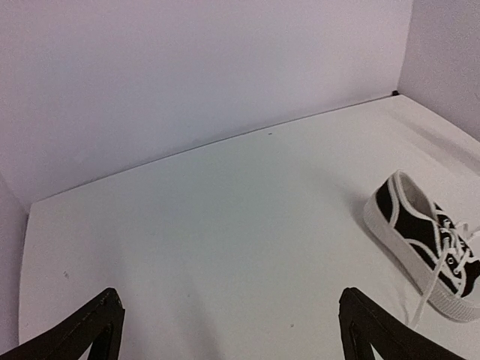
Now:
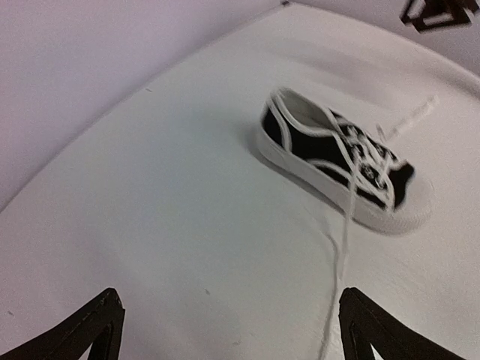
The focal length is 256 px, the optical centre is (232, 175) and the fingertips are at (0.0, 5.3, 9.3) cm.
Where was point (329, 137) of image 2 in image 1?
[429, 222]
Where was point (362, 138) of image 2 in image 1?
[453, 232]
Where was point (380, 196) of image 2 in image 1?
[455, 285]
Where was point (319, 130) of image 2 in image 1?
[422, 215]
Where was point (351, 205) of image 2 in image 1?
[429, 288]
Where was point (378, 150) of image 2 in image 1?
[462, 245]
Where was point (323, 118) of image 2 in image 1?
[427, 207]
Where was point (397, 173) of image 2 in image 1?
[471, 266]
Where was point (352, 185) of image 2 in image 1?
[437, 267]
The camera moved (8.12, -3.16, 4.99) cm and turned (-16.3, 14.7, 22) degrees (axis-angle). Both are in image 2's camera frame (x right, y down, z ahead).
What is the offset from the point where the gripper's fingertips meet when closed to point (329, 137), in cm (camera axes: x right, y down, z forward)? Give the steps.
In image 1: (429, 222)
Lens distortion: too large to triangulate
Estimated depth ≈ 24.7 cm
Right of the camera ≈ 9.9 cm
Down from the camera ≈ -3.9 cm
From the fingertips = (right, down, depth) - fingertips = (9.9, -3.9, 24.7) - (0.0, 5.3, 9.3) = (9.9, -9.2, 15.4) cm
Would closing now pinch that exact spot? no
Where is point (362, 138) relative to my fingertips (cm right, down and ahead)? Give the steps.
In image 1: (453, 232)
Lens distortion: too large to triangulate
Estimated depth ≈ 24.4 cm
Right of the camera ≈ 13.7 cm
Down from the camera ≈ -3.9 cm
From the fingertips = (right, down, depth) - fingertips = (13.7, -3.9, 24.4) - (0.0, 5.3, 9.3) = (13.7, -9.2, 15.1) cm
Would closing now pinch that exact spot? no
